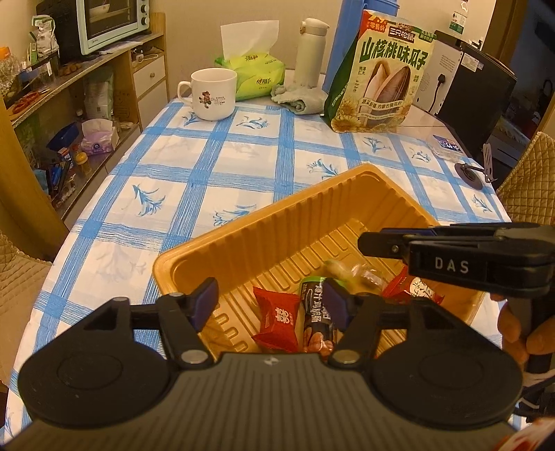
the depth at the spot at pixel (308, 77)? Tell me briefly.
The spot at pixel (308, 77) appears at a camera distance of 588 mm.
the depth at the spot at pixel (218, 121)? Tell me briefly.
The spot at pixel (218, 121) appears at a camera distance of 447 mm.
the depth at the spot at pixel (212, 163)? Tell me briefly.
The spot at pixel (212, 163) appears at a camera distance of 367 mm.
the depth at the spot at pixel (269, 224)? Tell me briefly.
The spot at pixel (269, 224) appears at a camera distance of 234 mm.
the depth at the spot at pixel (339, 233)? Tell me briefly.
The spot at pixel (339, 233) appears at a camera distance of 307 mm.
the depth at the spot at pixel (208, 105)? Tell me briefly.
The spot at pixel (208, 105) appears at a camera distance of 414 mm.
